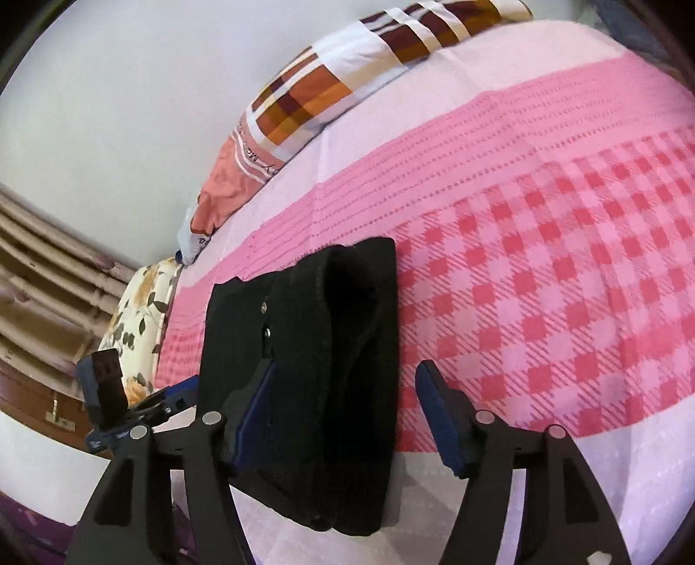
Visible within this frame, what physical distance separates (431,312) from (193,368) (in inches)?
16.88

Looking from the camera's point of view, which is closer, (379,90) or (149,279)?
(379,90)

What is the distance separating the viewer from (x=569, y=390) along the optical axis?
90 millimetres

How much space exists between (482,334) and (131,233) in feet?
4.08

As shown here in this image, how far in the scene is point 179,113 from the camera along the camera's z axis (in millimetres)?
470

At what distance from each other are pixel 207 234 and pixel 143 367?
18.52 inches

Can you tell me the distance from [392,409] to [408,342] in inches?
1.73

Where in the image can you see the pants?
[313,391]

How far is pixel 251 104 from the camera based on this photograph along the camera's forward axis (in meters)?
0.43

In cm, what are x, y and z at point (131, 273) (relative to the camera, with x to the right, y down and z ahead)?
(-107.2, -11.3, 102.2)

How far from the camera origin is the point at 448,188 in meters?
0.19

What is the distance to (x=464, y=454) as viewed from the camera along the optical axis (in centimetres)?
6.2

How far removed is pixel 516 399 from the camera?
10.9 cm

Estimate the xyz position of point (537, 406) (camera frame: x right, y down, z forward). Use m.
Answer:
(0.093, 0.054, 0.100)

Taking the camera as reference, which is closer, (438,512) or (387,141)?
(438,512)

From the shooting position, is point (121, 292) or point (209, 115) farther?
point (121, 292)

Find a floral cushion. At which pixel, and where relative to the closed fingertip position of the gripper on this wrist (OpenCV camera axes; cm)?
(139, 317), offset (-69.8, 3.6, 57.7)

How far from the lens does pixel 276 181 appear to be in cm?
47.3

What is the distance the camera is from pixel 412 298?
0.18 meters
